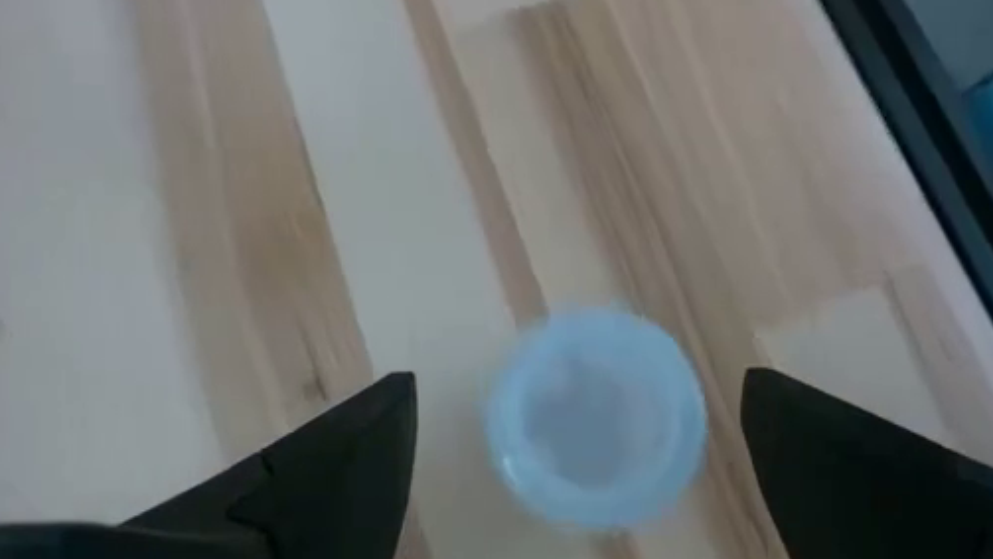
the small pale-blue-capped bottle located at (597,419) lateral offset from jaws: 0.7 centimetres to the right
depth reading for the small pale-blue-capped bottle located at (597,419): 14.4 centimetres
